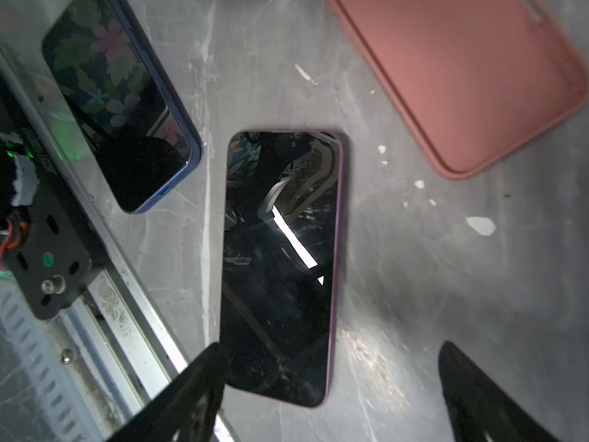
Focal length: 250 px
please estimate depth for the blue-edged phone located at 120,103
(in millimetres) Leave out the unit. Answer: 187
am i right that pixel 200,237 is further from camera than pixel 222,384
Yes or no? Answer: Yes
Depth estimate for pixel 44,70, please. (in millimetres) Leave out the unit. Answer: 217
How far does pixel 512,141 lie from the point of view of this shot? (in millimetres) Leave out the unit. Answer: 107
Please verify whether the lens is less than 70 millimeters from pixel 294,40. Yes or no? Answer: No
